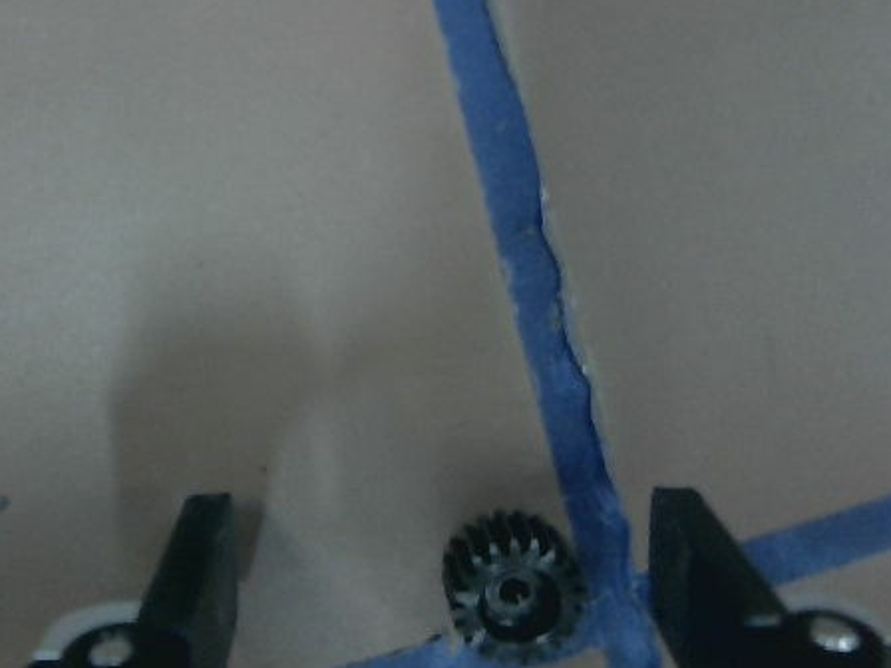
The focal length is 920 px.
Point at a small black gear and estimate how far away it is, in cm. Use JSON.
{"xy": [514, 583], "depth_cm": 15.3}
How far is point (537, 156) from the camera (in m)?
0.150
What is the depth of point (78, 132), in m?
0.144
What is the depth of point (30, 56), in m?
0.143
